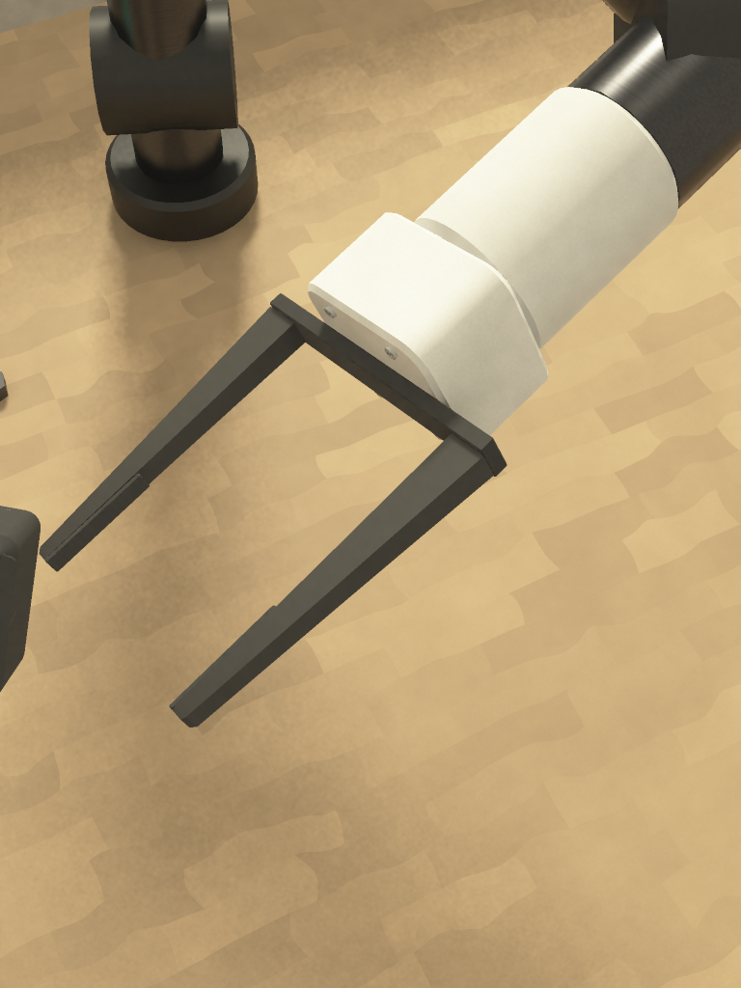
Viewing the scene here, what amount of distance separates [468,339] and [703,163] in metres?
0.111

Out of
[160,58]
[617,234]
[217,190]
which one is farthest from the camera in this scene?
[217,190]

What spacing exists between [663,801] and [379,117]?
1.717ft

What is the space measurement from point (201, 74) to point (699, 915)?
1.766 feet

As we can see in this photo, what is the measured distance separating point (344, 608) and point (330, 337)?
293 millimetres

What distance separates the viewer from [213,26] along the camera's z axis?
78.1cm

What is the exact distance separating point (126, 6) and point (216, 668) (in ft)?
1.618

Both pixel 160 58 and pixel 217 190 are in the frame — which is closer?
pixel 160 58

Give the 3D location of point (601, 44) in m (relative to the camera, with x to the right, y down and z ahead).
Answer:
(0.172, -0.334, 0.987)

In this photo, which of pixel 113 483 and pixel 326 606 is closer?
pixel 326 606

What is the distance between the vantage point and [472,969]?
24.57 inches

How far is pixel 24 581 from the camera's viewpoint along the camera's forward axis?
15.32 inches

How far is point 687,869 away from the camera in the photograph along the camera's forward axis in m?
0.650

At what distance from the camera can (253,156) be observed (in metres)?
0.875

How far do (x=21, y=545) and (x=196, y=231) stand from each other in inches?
20.58

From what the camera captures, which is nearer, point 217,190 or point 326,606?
point 326,606

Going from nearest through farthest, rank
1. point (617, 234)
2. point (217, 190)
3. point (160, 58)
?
1. point (617, 234)
2. point (160, 58)
3. point (217, 190)

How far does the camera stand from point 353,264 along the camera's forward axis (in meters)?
0.442

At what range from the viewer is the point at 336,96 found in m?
0.956

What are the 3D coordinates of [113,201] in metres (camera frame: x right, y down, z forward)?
(-0.171, -0.195, 0.883)

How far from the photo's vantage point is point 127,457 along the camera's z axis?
470 mm

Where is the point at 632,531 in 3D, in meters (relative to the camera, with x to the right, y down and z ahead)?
(0.149, 0.021, 0.756)

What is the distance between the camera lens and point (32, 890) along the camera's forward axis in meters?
0.644
